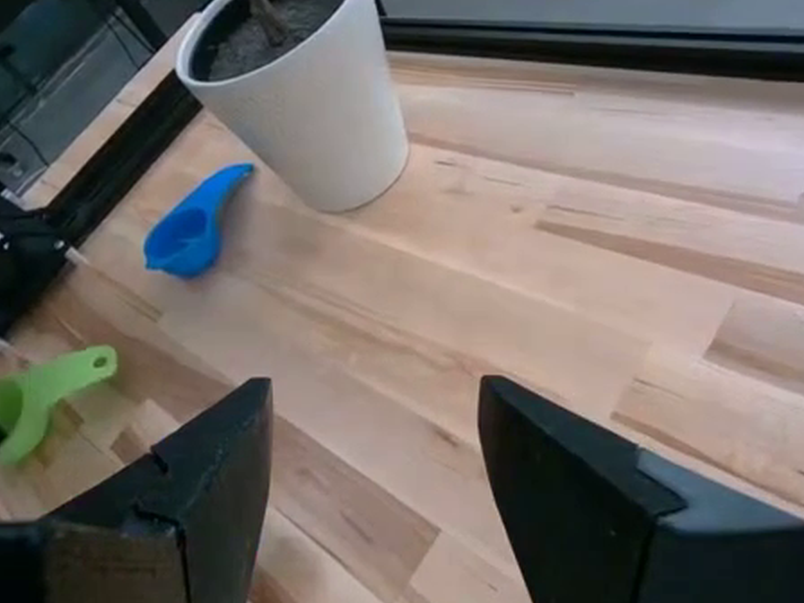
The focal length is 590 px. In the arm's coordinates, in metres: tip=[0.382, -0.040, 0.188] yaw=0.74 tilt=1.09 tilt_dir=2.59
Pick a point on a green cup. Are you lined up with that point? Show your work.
Green cup: pixel (38, 402)
Spot straight below the gripper: (564, 596)
Error right in the picture ≈ -0.332 m
Error up in the picture ≈ 0.149 m
Picture right, in the arm's axes = (cos(yaw), sin(yaw)) = (cos(0.74), sin(0.74)) = (0.738, 0.674)
Picture up, in the arm's axes = (-sin(yaw), cos(yaw)) = (-0.674, 0.738)
Move = error right · picture right + error up · picture up = -0.332 · (0.738, 0.674) + 0.149 · (-0.674, 0.738) = (-0.345, -0.114) m
New position = tip + move = (0.382, -0.040) + (-0.345, -0.114) = (0.037, -0.154) m
Distance to move = √((-0.345)² + (-0.114)²) = 0.363 m
Lined up (within 0.02 m)? 0.363 ≥ 0.02, so no
